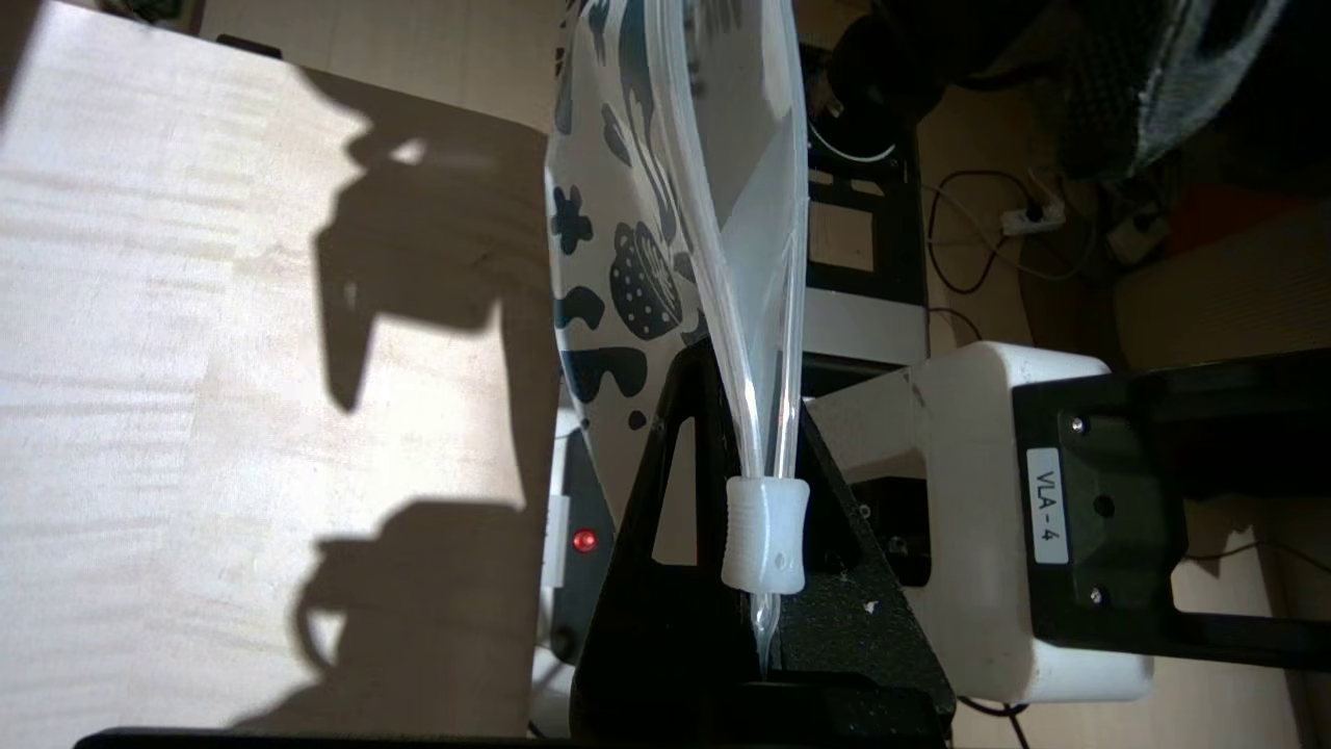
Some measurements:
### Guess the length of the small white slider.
12 millimetres.

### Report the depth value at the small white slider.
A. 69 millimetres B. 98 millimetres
A

